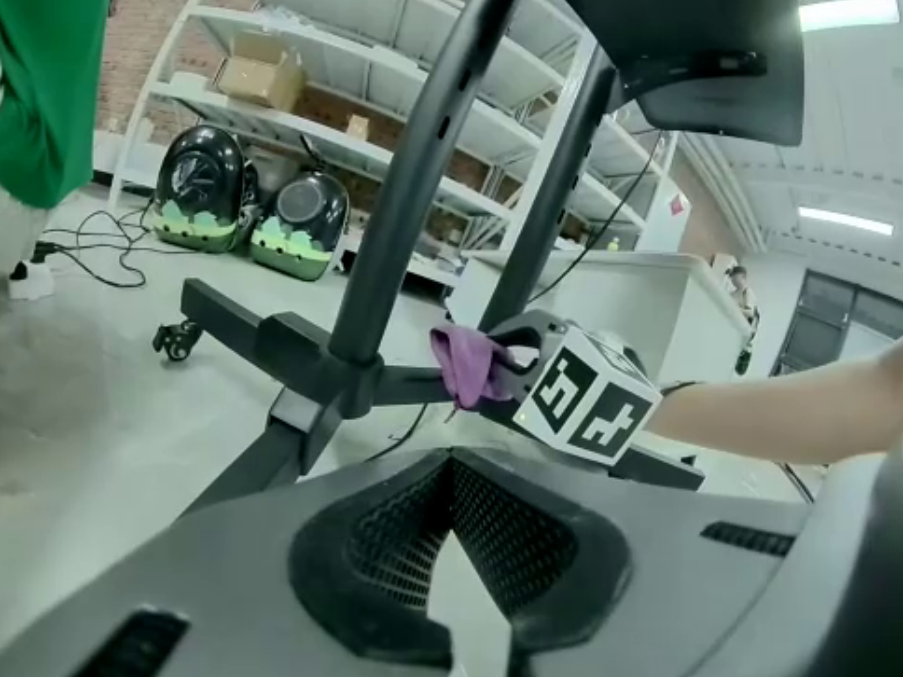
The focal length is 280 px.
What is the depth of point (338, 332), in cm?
26.0
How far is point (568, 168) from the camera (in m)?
0.327
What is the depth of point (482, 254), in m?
1.072
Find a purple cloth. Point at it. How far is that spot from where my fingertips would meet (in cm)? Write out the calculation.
Where the fingertips would meet: pixel (461, 444), depth ~ 11.0 cm
Purple cloth: pixel (469, 355), depth ~ 30.7 cm
Ahead = object depth - fingertip depth = 30.7 - 11.0 = 19.7 cm
Right of the fingertips ~ 2.2 cm
Down from the fingertips ~ -0.8 cm
Straight-line distance = sqrt(ahead**2 + right**2 + down**2) = sqrt(19.7**2 + 2.2**2 + (-0.8)**2) = 19.8 cm
